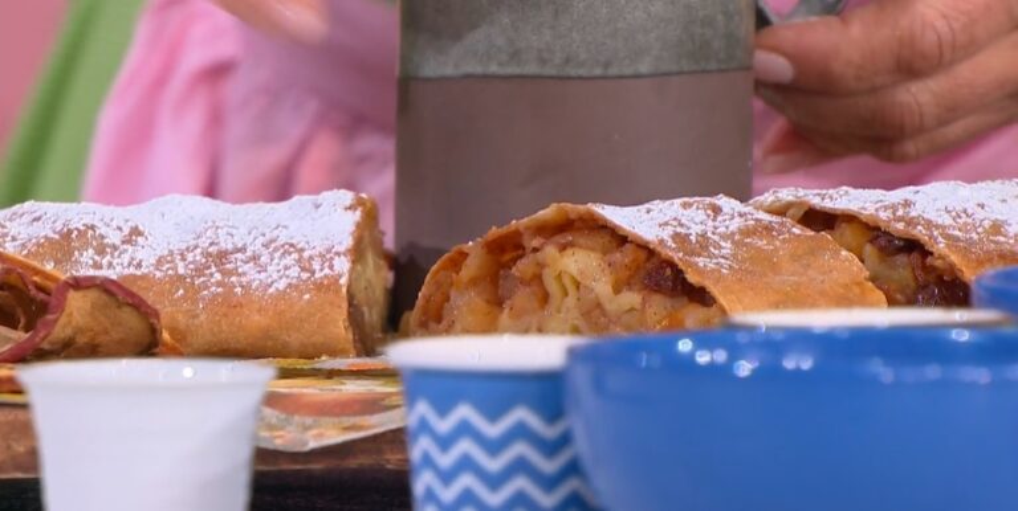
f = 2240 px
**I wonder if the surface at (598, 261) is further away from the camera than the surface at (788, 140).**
No

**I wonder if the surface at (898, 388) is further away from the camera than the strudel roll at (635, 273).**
No

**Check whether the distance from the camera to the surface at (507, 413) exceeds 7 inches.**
Yes

